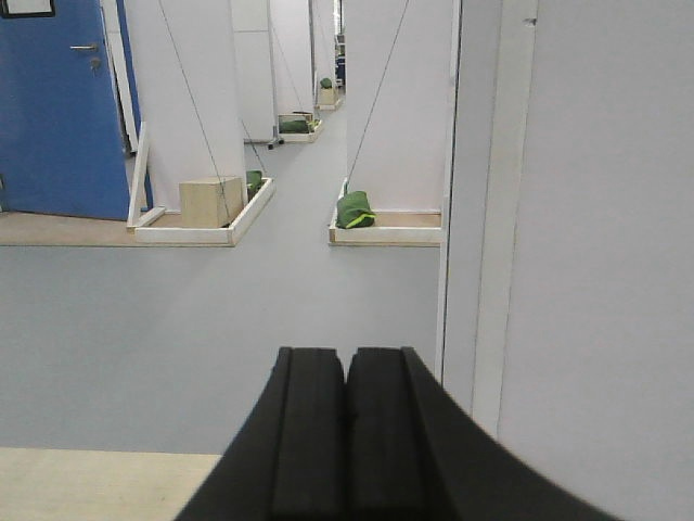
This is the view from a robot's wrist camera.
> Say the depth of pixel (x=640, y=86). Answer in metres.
0.452 m.
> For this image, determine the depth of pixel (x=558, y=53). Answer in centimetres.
45.1 cm.
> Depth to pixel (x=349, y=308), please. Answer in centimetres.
216.6 cm.
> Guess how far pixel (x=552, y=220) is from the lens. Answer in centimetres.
49.5 cm.
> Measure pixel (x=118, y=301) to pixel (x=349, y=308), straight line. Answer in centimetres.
98.1 cm.
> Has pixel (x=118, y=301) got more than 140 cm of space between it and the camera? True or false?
True.
